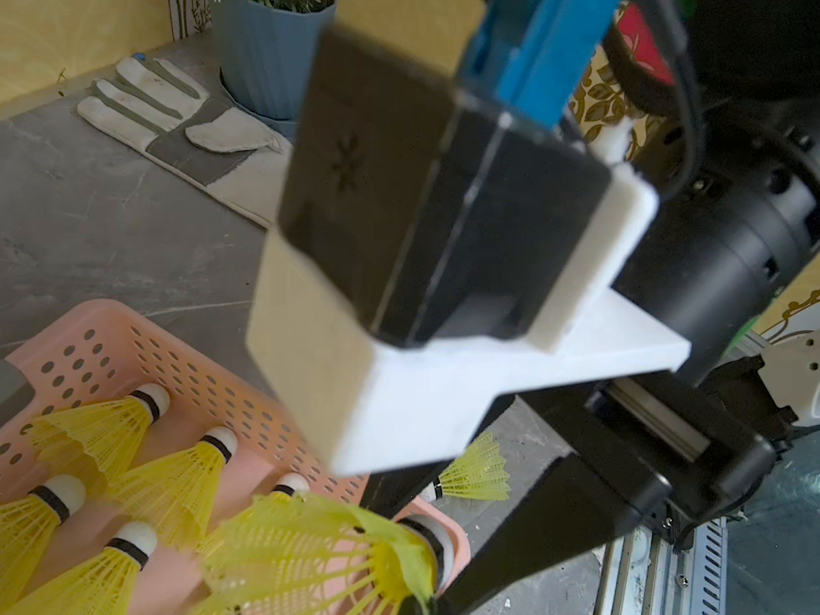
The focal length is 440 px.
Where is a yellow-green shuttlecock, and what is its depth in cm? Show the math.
Pixel: (85, 440)
Edge pixels: (94, 404), (116, 476)
Size in pixels = sqrt((116 - 94)**2 + (476 - 404)**2) = 75 px
Real size ~ 4.7 cm
Distance from the camera = focal length * real size / size in pixels = 440 * 4.7 / 75 = 27.6 cm
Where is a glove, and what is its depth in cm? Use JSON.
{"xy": [155, 108], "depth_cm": 48.5}
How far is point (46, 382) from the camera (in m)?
0.273
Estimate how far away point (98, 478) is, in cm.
28.4
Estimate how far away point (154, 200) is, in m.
0.436
